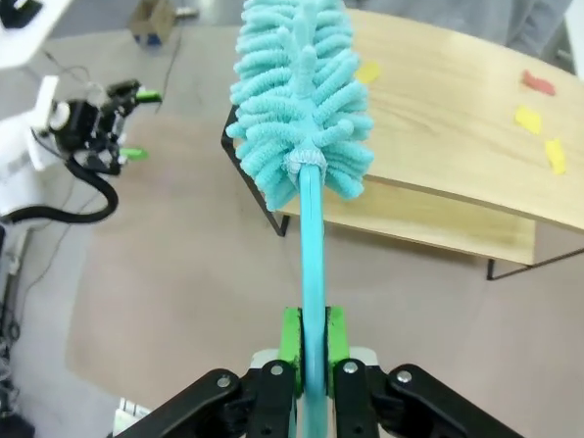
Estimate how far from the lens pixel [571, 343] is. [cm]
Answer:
I'd say 47.7 cm.
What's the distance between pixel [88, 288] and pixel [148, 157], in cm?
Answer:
Approximately 31.9 cm.
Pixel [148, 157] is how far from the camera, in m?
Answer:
Looks like 0.738 m.
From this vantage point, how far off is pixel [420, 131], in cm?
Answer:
About 29.7 cm from the camera.
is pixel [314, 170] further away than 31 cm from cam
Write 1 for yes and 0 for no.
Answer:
0
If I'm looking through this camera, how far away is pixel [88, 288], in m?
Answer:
Its depth is about 0.686 m.
